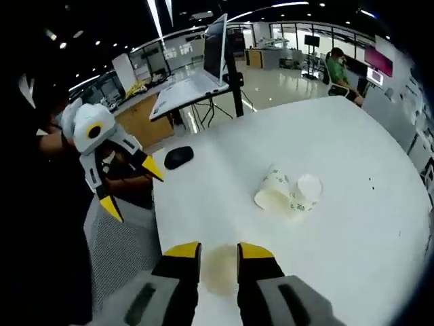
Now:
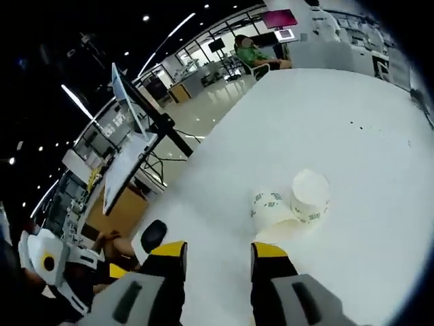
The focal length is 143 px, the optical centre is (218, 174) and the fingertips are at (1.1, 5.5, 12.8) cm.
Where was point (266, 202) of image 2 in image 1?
[278, 177]
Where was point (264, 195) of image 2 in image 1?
[279, 173]
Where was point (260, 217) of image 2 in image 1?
[268, 183]
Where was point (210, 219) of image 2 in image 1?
[231, 168]
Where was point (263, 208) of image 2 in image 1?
[274, 179]
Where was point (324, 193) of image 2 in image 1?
[315, 195]
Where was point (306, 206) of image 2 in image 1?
[300, 195]
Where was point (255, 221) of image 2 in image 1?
[264, 184]
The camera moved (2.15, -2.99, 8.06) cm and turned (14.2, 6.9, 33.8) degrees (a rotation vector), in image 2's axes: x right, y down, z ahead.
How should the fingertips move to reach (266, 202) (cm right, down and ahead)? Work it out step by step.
In image 1: (278, 177)
Lens distortion: too large to triangulate
Estimated depth ~ 19.7 cm
Right of the camera ~ 7.0 cm
Down from the camera ~ 4.1 cm
From the fingertips = (right, down, depth) - fingertips = (7.0, 4.1, 19.7) - (1.1, 5.5, 12.8) = (5.9, -1.4, 6.9) cm
If I closed now, would that point be between the fingertips? no
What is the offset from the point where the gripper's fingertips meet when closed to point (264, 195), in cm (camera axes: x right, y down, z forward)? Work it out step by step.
In image 1: (279, 173)
Lens distortion: too large to triangulate
Estimated depth ~ 20.9 cm
Right of the camera ~ 7.0 cm
Down from the camera ~ 3.3 cm
From the fingertips = (right, down, depth) - fingertips = (7.0, 3.3, 20.9) - (1.1, 5.5, 12.8) = (5.9, -2.2, 8.1) cm
If I closed now, would that point be between the fingertips? no
